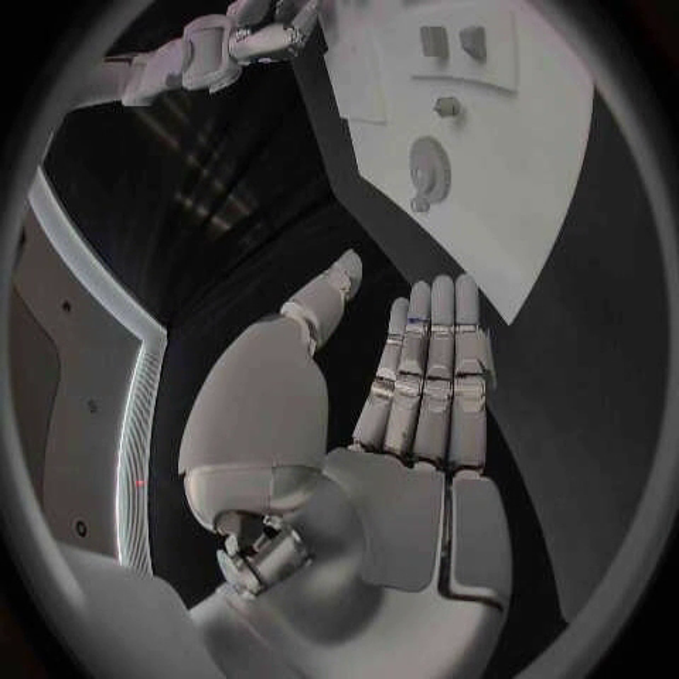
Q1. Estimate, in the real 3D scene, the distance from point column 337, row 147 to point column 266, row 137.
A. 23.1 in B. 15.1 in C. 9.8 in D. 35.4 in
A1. D

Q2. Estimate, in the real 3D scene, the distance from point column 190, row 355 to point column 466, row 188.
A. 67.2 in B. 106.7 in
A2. A

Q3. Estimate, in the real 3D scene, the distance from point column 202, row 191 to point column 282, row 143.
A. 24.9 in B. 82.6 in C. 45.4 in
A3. A

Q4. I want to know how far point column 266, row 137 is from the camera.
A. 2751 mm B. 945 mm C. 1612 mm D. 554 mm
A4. B

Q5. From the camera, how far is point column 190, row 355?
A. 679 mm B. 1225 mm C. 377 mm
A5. B

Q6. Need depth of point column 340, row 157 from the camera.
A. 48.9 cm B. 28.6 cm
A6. A

